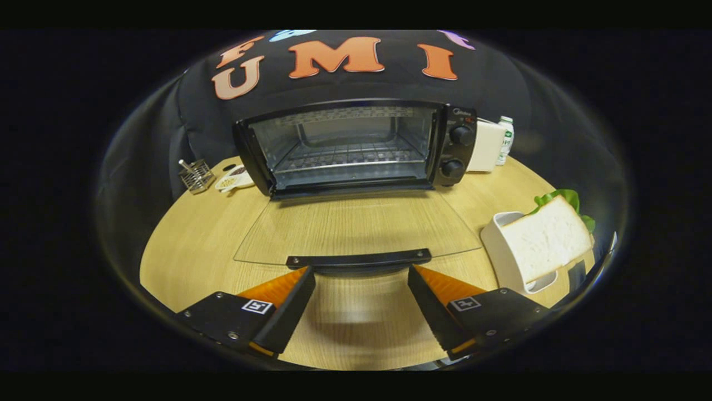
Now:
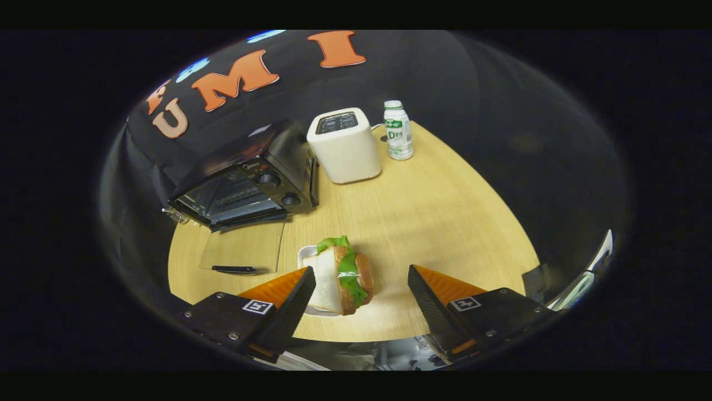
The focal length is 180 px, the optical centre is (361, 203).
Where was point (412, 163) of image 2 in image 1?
[505, 169]
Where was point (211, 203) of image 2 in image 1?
[283, 159]
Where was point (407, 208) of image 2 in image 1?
[520, 200]
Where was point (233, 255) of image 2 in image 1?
[328, 238]
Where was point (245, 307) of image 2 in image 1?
on the gripper
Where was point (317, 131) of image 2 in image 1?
hidden
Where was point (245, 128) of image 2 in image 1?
hidden
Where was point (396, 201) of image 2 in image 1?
[511, 194]
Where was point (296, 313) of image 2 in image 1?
on the gripper
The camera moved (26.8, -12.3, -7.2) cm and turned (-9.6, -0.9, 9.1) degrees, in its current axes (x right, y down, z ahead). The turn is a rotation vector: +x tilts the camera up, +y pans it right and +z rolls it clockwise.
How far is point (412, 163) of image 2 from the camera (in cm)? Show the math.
Match in image 1: (505, 169)
Lens distortion: too large to triangulate
Depth ≈ 42.3 cm
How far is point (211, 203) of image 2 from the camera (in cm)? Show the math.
Match in image 1: (283, 159)
Lens distortion: too large to triangulate
Depth ≈ 38.4 cm
